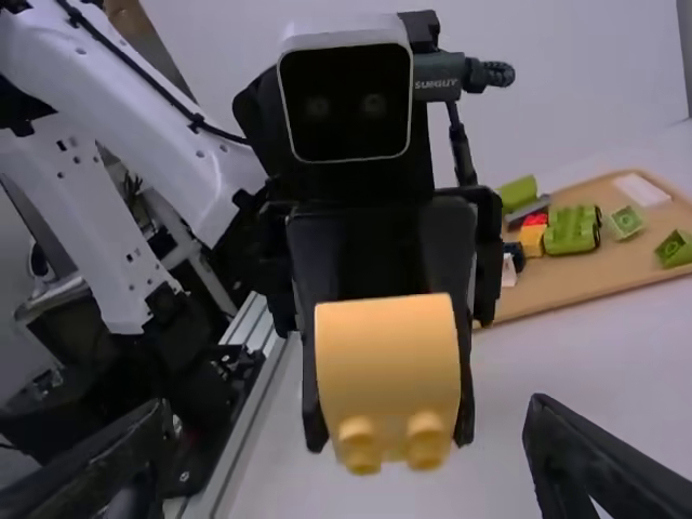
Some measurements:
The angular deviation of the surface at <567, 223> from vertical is 87°.
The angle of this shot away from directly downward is 68°.
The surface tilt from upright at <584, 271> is 89°.
